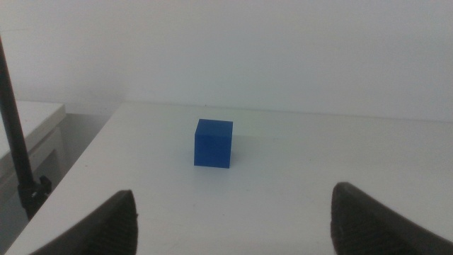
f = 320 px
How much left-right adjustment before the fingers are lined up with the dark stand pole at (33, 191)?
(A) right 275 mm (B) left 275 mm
(B)
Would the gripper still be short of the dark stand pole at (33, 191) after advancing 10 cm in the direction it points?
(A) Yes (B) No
(A)
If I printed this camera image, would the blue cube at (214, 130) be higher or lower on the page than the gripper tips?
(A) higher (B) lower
(A)
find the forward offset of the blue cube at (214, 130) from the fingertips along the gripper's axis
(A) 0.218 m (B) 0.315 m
(B)
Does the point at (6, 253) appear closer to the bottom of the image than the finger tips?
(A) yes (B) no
(A)
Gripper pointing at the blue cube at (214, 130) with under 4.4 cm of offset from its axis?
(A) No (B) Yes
(A)
